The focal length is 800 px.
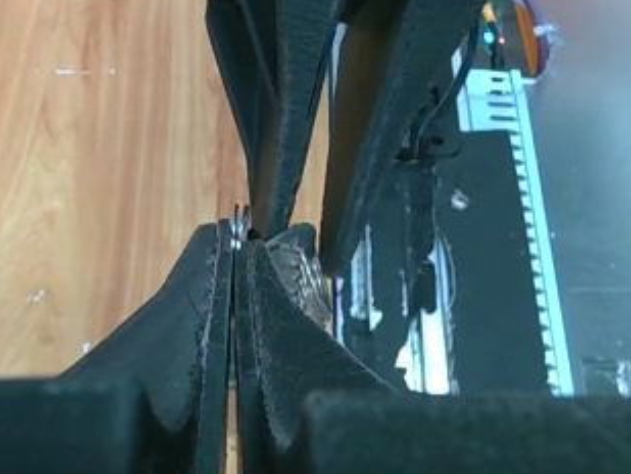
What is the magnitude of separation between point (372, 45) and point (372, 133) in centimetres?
2.5

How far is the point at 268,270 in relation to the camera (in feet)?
0.400

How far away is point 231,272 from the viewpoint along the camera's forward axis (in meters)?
0.120

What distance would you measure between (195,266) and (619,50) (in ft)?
1.722

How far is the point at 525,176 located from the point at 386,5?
34.8cm

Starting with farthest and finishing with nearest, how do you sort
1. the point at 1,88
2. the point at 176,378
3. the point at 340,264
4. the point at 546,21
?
the point at 546,21 > the point at 1,88 > the point at 340,264 > the point at 176,378

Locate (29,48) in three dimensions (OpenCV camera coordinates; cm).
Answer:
(-19.6, -12.9, 52.2)

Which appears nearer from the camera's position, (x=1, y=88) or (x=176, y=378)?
(x=176, y=378)

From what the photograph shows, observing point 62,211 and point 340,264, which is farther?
point 62,211

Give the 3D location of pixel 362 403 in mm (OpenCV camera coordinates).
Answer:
(2, 7, 36)

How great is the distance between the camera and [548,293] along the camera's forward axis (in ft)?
1.599

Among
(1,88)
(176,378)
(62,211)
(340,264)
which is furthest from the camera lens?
(1,88)

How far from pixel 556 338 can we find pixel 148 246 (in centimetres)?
24.1

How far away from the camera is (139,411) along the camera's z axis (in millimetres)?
42

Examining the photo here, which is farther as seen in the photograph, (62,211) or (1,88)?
(1,88)

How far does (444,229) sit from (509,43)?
158 millimetres

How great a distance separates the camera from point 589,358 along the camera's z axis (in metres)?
0.472

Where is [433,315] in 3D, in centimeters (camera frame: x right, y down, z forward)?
(6.7, 4.4, 47.4)

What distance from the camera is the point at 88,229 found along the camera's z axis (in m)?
0.472

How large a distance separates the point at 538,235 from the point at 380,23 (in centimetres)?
33.6

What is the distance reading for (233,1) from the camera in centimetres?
21.5

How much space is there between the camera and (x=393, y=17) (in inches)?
7.25

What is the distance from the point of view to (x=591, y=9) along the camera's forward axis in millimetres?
585
